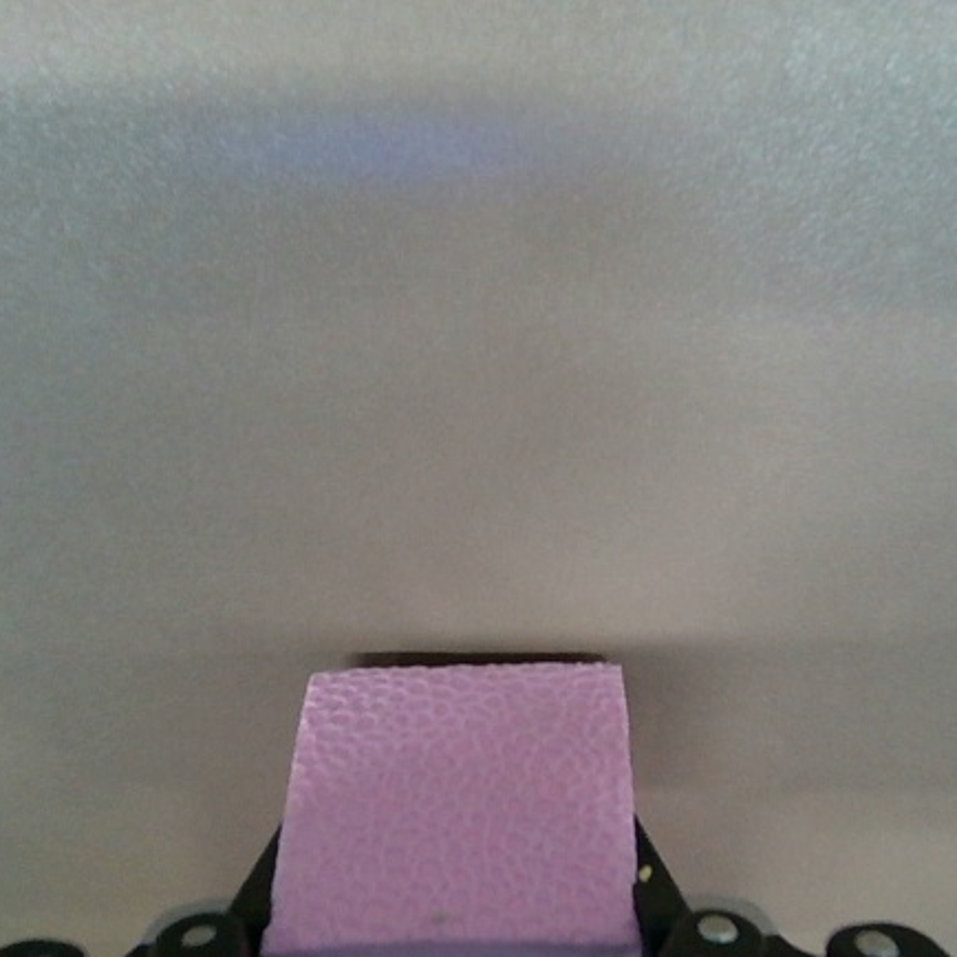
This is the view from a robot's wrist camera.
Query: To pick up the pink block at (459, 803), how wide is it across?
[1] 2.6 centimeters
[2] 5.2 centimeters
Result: [2] 5.2 centimeters
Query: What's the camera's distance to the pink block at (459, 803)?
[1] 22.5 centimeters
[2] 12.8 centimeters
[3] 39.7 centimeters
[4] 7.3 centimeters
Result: [2] 12.8 centimeters
